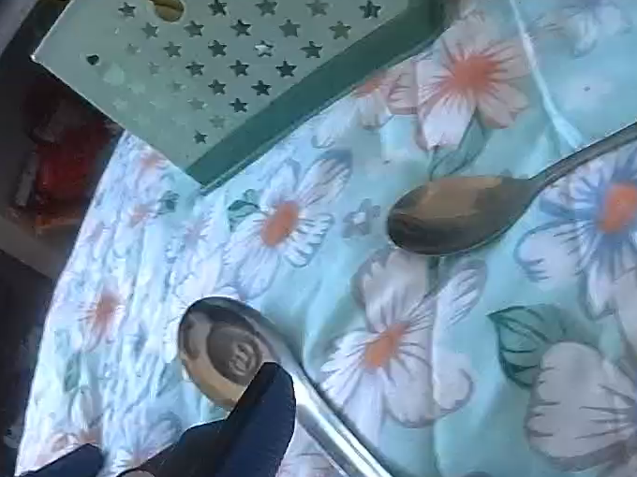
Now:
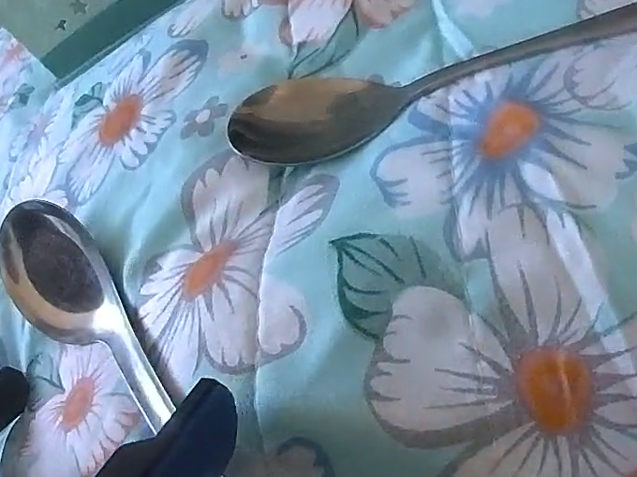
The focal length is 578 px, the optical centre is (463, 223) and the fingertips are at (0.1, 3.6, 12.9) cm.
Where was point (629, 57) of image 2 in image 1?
out of view
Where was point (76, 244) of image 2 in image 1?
[256, 333]
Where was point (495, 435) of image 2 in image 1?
[629, 454]
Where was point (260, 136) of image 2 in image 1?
[417, 232]
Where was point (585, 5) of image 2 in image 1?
out of view
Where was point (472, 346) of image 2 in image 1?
[607, 385]
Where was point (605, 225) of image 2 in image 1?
out of view
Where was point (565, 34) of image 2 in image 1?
out of view
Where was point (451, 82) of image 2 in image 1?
[570, 171]
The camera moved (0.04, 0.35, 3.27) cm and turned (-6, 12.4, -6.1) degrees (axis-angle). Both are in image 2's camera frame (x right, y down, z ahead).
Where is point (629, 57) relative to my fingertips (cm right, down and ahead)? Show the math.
Same point in image 1: out of view, so can't triangulate
Depth ≈ 14.4 cm
Right of the camera ≈ 4.4 cm
Down from the camera ≈ -4.4 cm
From the fingertips = (right, down, depth) - fingertips = (4.4, -4.4, 14.4) - (0.1, 3.6, 12.9) = (4.3, -8.0, 1.5) cm
Between the fingers? no
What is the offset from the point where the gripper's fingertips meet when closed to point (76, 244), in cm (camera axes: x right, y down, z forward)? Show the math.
Same point in image 1: (256, 333)
Lens distortion: too large to triangulate
Depth ≈ 15.7 cm
Right of the camera ≈ -12.6 cm
Down from the camera ≈ 0.7 cm
From the fingertips = (right, down, depth) - fingertips = (-12.6, 0.7, 15.7) - (0.1, 3.6, 12.9) = (-12.7, -2.9, 2.8) cm
Between the fingers? no
